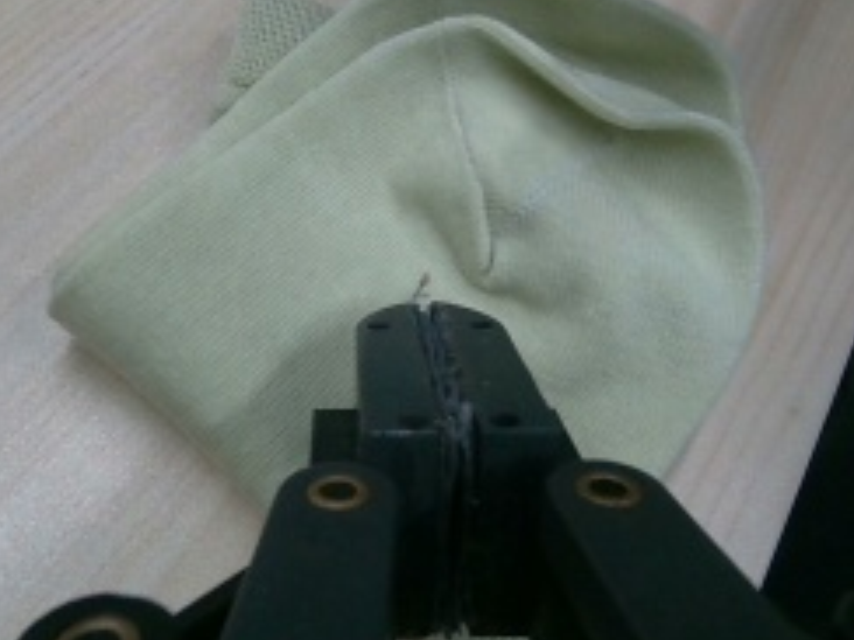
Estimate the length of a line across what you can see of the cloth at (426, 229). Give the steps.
Physical size ≈ 9.9 cm
Edges: (59, 264), (756, 198)
Size in the image = sqrt((756 - 59)^2 + (264 - 198)^2) = 700 px
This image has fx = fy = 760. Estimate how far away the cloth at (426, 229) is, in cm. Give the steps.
Depth = focal length * physical size / size in the image = 760 * 9.9 / 700 = 10.7 cm
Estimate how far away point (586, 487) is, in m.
0.07
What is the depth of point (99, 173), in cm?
12.8
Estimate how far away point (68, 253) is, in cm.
12.1
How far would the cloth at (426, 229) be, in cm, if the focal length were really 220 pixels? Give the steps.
Depth = focal length * physical size / size in the image = 220 * 9.9 / 700 = 3.1 cm
